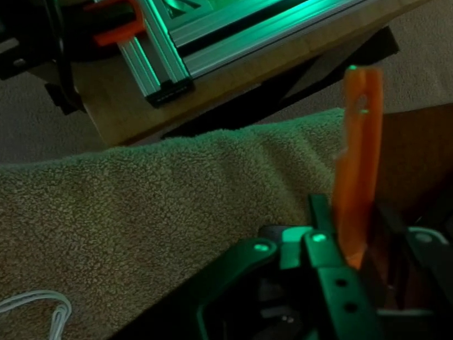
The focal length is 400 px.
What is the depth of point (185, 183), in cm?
29.7
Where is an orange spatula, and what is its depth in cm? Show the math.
Location: (362, 126)
Edge pixels: (335, 164), (378, 169)
Size in pixels = sqrt((378 - 335)^2 + (169 - 164)^2) = 43 px
Actual size ≈ 1.6 cm
Depth = focal length * actual size / size in pixels = 400 * 1.6 / 43 = 14.9 cm
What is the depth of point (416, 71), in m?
1.147
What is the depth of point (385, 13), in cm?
36.9
